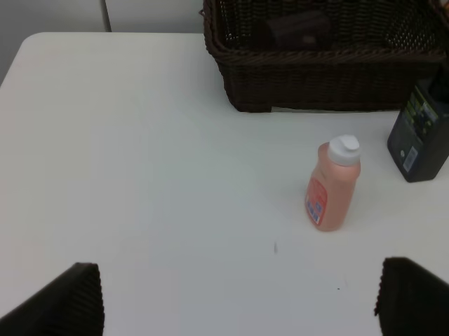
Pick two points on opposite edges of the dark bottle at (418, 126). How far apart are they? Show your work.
Real size ≈ 11.2 cm
Edges: (418, 81), (418, 181)
Size in the image = 181 - 81 = 100 px
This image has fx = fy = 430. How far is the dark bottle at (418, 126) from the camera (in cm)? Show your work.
Distance from the camera = focal length · real size / size in the image = 430 · 11.2 / 100 = 48.2 cm
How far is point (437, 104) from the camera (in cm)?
42.2
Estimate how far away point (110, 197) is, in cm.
46.7
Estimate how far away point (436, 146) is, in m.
0.44
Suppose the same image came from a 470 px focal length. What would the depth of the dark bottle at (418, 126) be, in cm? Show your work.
Distance from the camera = focal length · real size / size in the image = 470 · 11.2 / 100 = 52.6 cm
